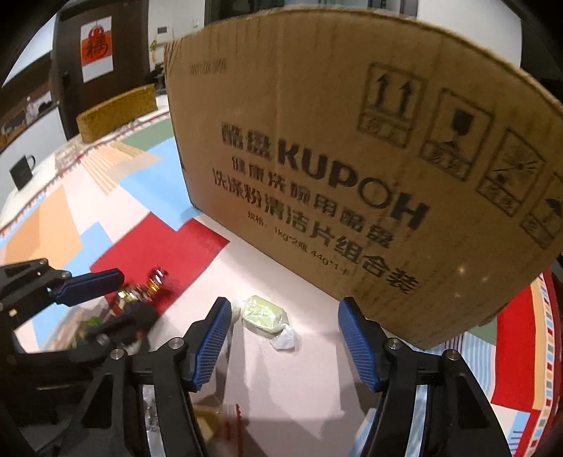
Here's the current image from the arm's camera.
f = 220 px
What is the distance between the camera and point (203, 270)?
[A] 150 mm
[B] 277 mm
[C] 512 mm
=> A
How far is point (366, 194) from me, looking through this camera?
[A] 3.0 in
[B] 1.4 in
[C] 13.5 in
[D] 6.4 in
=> A
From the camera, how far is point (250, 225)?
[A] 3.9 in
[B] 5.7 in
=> B
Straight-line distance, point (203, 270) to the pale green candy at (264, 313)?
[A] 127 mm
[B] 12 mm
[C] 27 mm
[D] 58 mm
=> D
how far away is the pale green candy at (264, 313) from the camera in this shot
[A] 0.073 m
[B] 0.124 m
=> B
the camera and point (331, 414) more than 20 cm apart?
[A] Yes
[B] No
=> B
